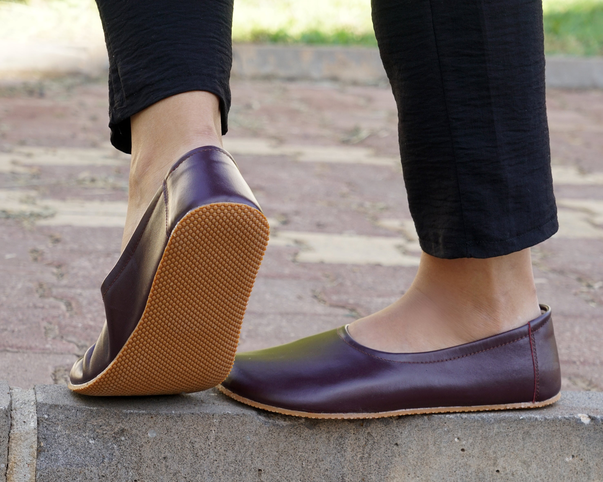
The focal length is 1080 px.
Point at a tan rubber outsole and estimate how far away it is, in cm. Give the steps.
Position in the image: (389, 414)
Opposite edges: (217, 387), (558, 399)
Apparent size = √((558 - 217)² + (399 - 387)²) = 341 px
Real size ≈ 24.9 cm
Depth = focal length · real size / apparent size = 1080 · 24.9 / 341 = 78.9 cm
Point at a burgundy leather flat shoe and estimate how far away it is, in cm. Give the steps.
Position in the image: (399, 374)
Opposite edges: (218, 387), (558, 367)
Apparent size = √((558 - 218)² + (387 - 367)²) = 341 px
Real size ≈ 25.1 cm
Depth = focal length · real size / apparent size = 1080 · 25.1 / 341 = 79.5 cm
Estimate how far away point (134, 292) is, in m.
0.715
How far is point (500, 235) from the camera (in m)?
0.757
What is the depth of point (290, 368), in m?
0.798
